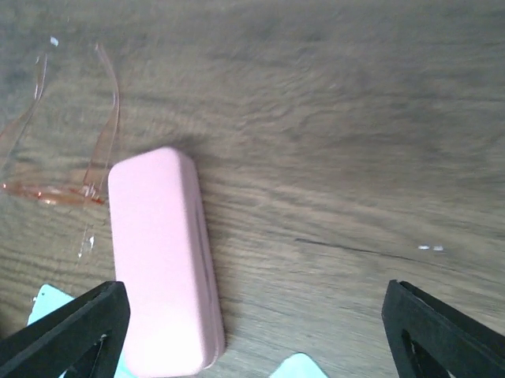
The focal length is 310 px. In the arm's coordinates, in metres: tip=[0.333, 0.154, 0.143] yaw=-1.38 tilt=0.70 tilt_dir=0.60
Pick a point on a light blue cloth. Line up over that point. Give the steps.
Light blue cloth: pixel (50, 299)
Spot straight below the gripper: (313, 272)
Error right in the picture ≈ -0.247 m
Error up in the picture ≈ -0.034 m
Picture right, in the arm's axes = (cos(yaw), sin(yaw)) = (cos(-1.38), sin(-1.38)) = (0.190, -0.982)
Picture up, in the arm's axes = (-sin(yaw), cos(yaw)) = (0.982, 0.190)
Move = error right × picture right + error up × picture up = -0.247 × (0.190, -0.982) + (-0.034) × (0.982, 0.190) = (-0.080, 0.236) m
New position = tip + move = (0.333, 0.154) + (-0.080, 0.236) = (0.253, 0.390) m
Length of the move = √((-0.080)² + 0.236²) = 0.249 m
Lined up before the move (within 0.02 m)? 0.249 ≥ 0.02, so no
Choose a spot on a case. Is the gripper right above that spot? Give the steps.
Case: pixel (160, 239)
Spot straight below the gripper: (313, 272)
Error right in the picture ≈ -0.105 m
Error up in the picture ≈ 0.021 m
Picture right, in the arm's axes = (cos(yaw), sin(yaw)) = (cos(-1.38), sin(-1.38)) = (0.190, -0.982)
Picture up, in the arm's axes = (-sin(yaw), cos(yaw)) = (0.982, 0.190)
Move = error right × picture right + error up × picture up = -0.105 × (0.190, -0.982) + 0.021 × (0.982, 0.190) = (0.001, 0.107) m
New position = tip + move = (0.333, 0.154) + (0.001, 0.107) = (0.334, 0.261) m
Length of the move = √(0.001² + 0.107²) = 0.107 m
Lined up (within 0.02 m)? 0.107 ≥ 0.02, so no
